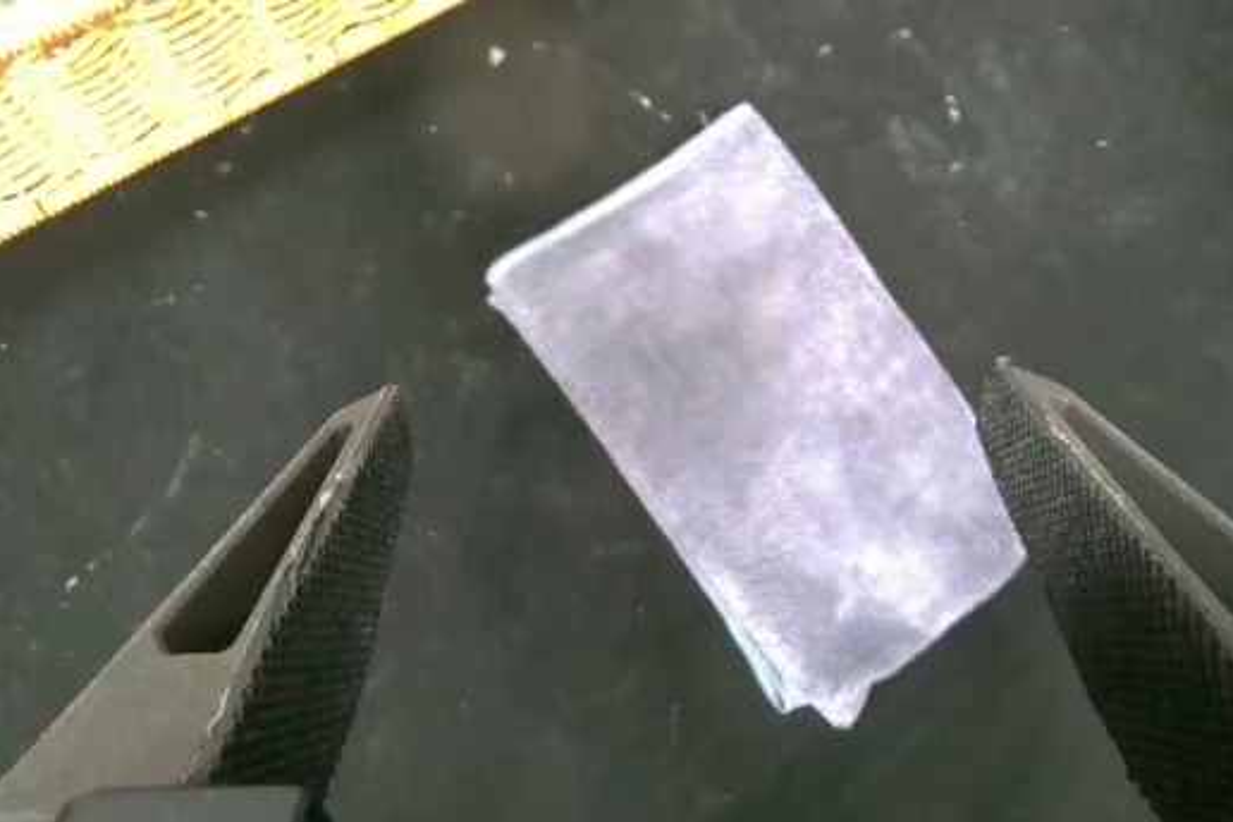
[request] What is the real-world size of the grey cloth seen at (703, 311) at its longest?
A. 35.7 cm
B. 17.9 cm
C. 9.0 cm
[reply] B. 17.9 cm
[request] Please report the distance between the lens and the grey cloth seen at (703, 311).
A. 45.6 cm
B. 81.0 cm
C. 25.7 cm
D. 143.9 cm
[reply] C. 25.7 cm
